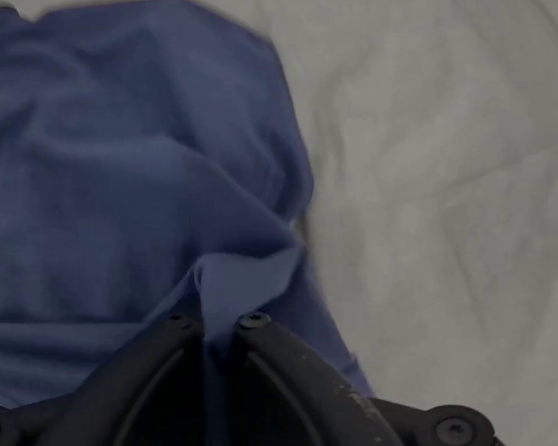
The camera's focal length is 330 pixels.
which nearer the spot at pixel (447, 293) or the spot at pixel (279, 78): the spot at pixel (447, 293)
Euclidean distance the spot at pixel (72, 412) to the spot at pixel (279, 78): 17.4cm
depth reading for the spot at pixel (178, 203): 13.2cm
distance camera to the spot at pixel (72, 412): 5.0cm
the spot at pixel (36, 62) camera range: 15.1cm
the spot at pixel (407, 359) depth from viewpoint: 12.3cm
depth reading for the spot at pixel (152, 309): 11.8cm
